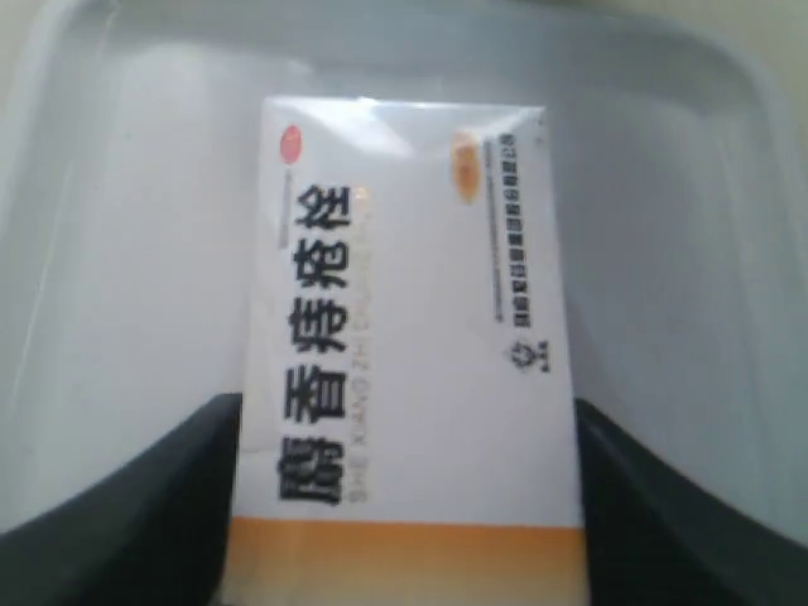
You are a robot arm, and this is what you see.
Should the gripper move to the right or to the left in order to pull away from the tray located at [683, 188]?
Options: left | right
left
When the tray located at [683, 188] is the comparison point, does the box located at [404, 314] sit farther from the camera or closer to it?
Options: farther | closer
closer
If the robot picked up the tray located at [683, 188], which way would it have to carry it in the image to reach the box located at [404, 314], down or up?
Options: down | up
down
